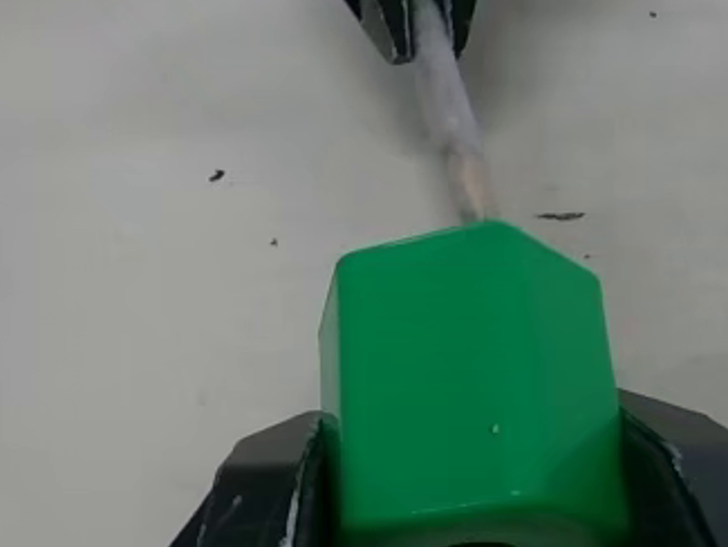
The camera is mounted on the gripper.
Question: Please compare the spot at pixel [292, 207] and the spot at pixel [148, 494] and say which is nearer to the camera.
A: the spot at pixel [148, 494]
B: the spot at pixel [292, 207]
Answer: A

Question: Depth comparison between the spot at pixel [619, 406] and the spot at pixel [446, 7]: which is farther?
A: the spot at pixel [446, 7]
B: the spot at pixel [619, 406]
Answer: A

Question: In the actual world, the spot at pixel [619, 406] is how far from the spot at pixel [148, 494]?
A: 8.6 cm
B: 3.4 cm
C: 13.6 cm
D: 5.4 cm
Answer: D

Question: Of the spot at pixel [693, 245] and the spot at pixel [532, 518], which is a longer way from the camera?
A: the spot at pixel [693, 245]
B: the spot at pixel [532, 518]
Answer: A

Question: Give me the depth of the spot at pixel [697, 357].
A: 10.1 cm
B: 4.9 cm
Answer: A

